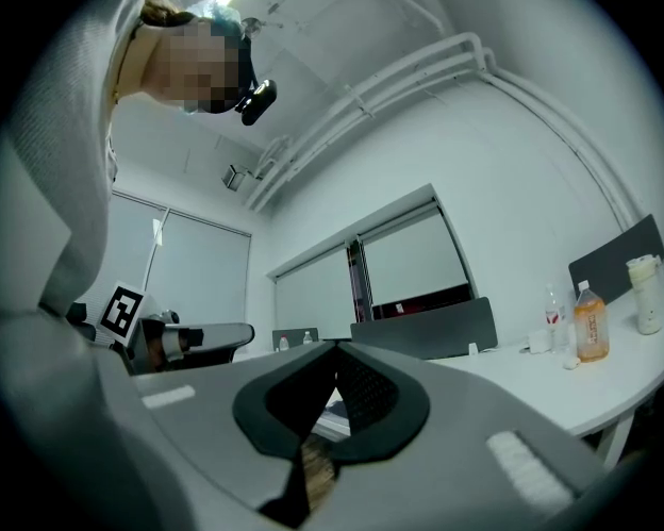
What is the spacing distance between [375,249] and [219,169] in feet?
8.820

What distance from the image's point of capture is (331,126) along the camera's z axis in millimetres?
1422

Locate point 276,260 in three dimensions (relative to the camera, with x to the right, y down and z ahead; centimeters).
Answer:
(-72.9, -6.9, 203.4)

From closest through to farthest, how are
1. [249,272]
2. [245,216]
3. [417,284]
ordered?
[417,284] < [249,272] < [245,216]

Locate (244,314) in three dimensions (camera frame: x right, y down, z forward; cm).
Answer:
(-107.9, 60.0, 179.4)

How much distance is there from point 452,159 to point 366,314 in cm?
129.6

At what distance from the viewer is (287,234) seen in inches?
77.79

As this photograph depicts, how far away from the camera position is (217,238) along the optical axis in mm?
1840

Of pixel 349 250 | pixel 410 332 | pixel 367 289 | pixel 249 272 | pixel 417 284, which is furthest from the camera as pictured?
pixel 249 272

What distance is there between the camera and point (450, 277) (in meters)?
0.872

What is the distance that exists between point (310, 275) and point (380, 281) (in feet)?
2.629

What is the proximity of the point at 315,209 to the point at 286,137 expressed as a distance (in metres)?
1.010

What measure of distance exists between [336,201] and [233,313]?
1.718 metres

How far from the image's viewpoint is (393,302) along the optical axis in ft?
3.614

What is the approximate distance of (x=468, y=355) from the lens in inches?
20.95

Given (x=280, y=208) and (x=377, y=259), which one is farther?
(x=280, y=208)

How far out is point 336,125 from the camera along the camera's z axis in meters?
1.287

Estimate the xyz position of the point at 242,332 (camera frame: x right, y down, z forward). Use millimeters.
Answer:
(-104, 77, 165)

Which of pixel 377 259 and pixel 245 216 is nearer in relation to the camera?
pixel 377 259

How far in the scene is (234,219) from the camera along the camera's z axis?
2.071 meters

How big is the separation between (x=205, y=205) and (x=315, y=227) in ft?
5.365

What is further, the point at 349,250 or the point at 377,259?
the point at 349,250

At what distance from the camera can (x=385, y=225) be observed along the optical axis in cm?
125.0
